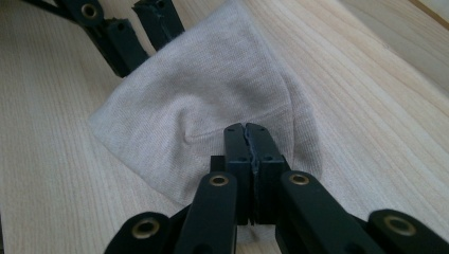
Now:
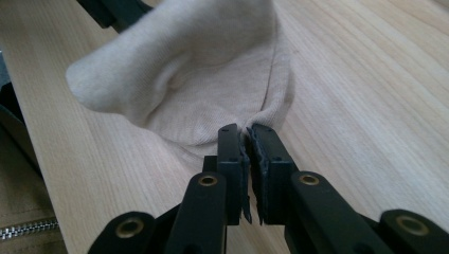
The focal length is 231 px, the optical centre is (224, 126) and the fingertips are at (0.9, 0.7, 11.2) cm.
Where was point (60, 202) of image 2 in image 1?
[13, 234]
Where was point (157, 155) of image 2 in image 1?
[135, 188]
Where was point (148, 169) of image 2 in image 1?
[123, 204]
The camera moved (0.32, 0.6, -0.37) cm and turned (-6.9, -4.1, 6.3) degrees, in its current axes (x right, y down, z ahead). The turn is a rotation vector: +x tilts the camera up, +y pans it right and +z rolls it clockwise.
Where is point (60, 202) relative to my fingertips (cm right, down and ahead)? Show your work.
Match in image 1: (13, 234)
Lens distortion: small
Without the rotation = (13, 234) rotated by (6.9, 4.1, -6.3) degrees = (61, 216)
Parallax in y = 216 - 202 = 14 px
Pixels from centre = 216 - 126 = 90 px
Depth = (focal length * move down - pixels from centre * move ahead) / parallax = (231 * 0.6 - 90 * (-0.37)) / 14 = (138.6 - (-33.3)) / 14 = 171.9 / 14 = 12.3 cm
Right of the camera = (x - centre x) * depth / focal length = (60 - 224) * 12.3 / 231 = -8.7 cm
Down from the camera = (y - centre y) * depth / focal length = (202 - 126) * 12.3 / 231 = 4.0 cm
Offset = (right, down, depth) - fingertips = (-8.7, 4.0, 12.3) - (0.9, 0.7, 11.2) = (-9.6, 3.3, 1.1) cm
Between the fingers? no
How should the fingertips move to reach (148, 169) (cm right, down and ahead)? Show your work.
Match in image 1: (123, 204)
Lens distortion: small
Without the rotation = (123, 204) rotated by (6.9, 4.1, -6.3) degrees = (152, 181)
Parallax in y = 181 - 169 = 12 px
Pixels from centre = 181 - 126 = 55 px
Depth = (focal length * move down - pixels from centre * move ahead) / parallax = (231 * 0.6 - 55 * (-0.37)) / 12 = (138.6 - (-20.35)) / 12 = 158.95 / 12 = 13.2 cm
Right of the camera = (x - centre x) * depth / focal length = (148 - 224) * 13.2 / 231 = -4.3 cm
Down from the camera = (y - centre y) * depth / focal length = (169 - 126) * 13.2 / 231 = 2.5 cm
Offset = (right, down, depth) - fingertips = (-4.3, 2.5, 13.2) - (0.9, 0.7, 11.2) = (-5.2, 1.8, 2.0) cm
Between the fingers? no
